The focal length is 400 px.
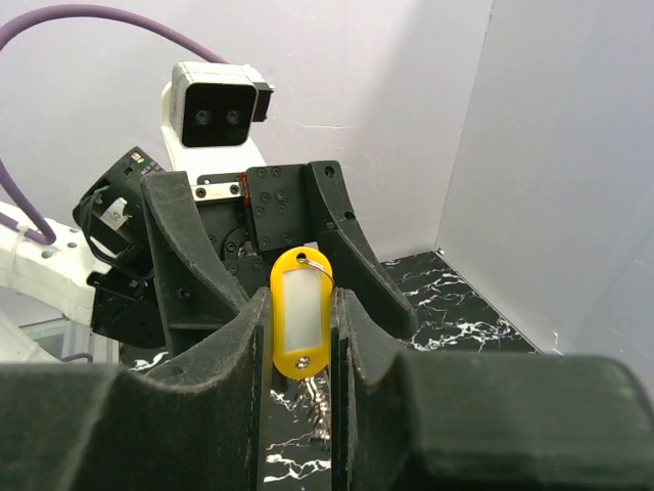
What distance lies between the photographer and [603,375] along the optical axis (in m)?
0.033

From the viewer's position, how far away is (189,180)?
0.221 m

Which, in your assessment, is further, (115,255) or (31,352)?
(31,352)

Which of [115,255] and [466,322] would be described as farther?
[466,322]

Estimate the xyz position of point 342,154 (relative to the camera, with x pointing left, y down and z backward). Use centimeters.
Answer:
(-2.9, -18.3, -78.2)

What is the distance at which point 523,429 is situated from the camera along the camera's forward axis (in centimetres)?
3.0

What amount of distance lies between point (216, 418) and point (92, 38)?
64.1 centimetres

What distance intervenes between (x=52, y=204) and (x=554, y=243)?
849 millimetres

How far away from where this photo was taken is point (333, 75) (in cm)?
68.7

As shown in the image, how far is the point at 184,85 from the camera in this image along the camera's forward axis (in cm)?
20.8

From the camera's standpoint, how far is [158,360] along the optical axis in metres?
0.683

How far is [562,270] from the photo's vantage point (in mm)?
710

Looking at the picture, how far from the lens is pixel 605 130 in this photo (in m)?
0.606

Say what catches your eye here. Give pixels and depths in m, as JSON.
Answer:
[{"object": "yellow key tag", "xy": [300, 327], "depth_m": 0.137}]

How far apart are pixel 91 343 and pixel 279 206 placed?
0.630 meters

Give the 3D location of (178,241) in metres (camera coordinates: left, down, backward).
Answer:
(0.068, -0.003, -0.183)

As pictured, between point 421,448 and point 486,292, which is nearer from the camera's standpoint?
point 421,448

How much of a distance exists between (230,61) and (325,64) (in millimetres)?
159
